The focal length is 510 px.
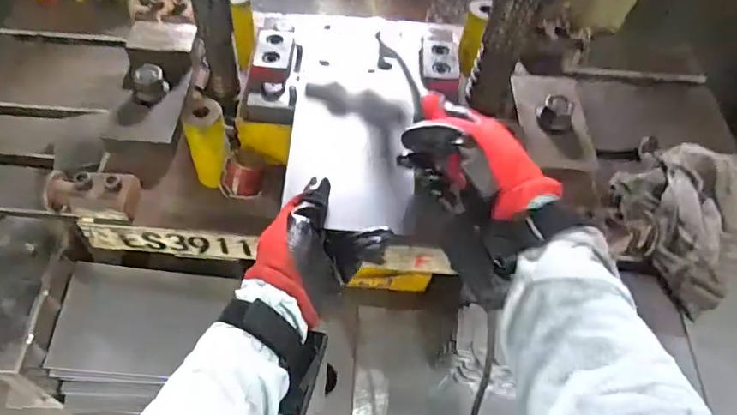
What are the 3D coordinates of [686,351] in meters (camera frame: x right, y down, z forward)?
(0.390, 0.181, 0.664)

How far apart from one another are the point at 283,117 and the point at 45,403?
0.412 metres

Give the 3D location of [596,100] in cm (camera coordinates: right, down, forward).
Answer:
(41.8, -19.5, 101.7)

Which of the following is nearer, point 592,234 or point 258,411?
point 258,411

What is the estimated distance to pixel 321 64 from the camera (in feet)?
1.871

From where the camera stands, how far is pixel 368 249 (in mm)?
427

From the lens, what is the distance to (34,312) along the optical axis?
46.0cm

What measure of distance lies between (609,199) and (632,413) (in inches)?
21.05

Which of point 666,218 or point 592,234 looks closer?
point 592,234

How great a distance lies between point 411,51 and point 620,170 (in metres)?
0.436

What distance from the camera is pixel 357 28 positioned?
606 millimetres

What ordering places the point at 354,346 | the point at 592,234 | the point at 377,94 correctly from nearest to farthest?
the point at 592,234
the point at 377,94
the point at 354,346

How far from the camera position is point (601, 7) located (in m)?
0.979

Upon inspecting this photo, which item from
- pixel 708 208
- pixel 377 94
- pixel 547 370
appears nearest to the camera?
pixel 547 370

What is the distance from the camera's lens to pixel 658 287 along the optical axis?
2.307 feet

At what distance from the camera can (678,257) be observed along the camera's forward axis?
0.699 meters

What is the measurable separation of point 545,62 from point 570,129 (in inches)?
6.25

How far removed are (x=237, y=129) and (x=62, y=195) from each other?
0.654ft

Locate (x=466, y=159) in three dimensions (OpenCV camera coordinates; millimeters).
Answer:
(71, -34, 393)

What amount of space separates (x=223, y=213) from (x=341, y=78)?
0.649 feet

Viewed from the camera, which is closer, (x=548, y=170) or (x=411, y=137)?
(x=411, y=137)

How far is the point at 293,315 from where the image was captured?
1.216ft

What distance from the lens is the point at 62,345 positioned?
1.644ft
